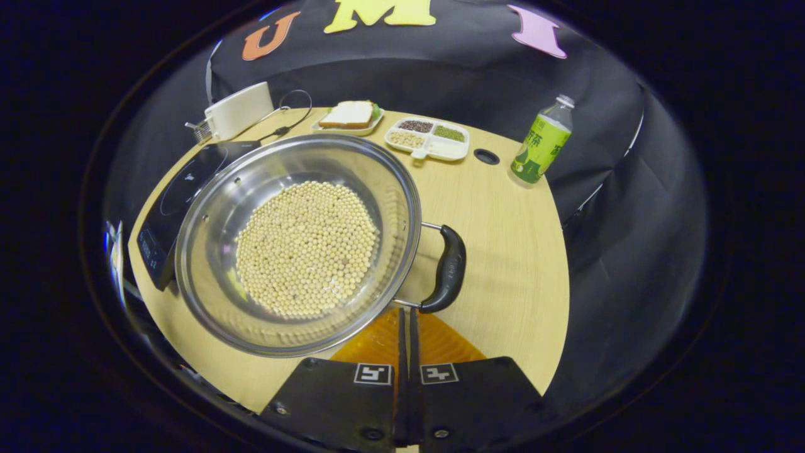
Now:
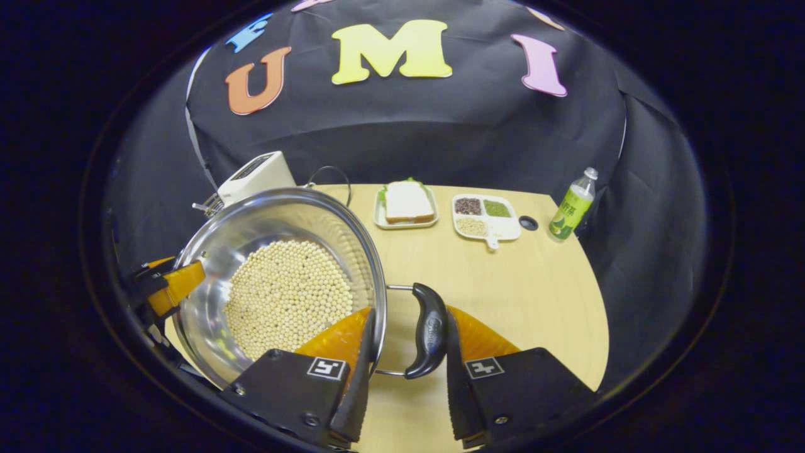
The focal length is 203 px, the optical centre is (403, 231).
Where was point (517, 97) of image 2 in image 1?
[504, 48]
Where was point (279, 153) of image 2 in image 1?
[264, 83]
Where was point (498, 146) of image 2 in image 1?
[479, 88]
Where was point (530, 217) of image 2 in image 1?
[492, 152]
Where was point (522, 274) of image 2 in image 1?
[445, 197]
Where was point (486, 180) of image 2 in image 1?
[466, 120]
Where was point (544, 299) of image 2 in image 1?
[468, 237]
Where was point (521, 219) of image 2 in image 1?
[478, 151]
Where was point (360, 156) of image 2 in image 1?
[336, 88]
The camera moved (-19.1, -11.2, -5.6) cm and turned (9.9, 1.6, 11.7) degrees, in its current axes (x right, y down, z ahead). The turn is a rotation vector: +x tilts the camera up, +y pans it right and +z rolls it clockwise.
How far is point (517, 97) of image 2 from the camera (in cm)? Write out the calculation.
Same point in image 1: (504, 48)
Lens distortion: too large to triangulate
Depth ≈ 41.0 cm
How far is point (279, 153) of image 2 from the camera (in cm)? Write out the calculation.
Same point in image 1: (264, 83)
Lens distortion: too large to triangulate
Depth ≈ 47.0 cm
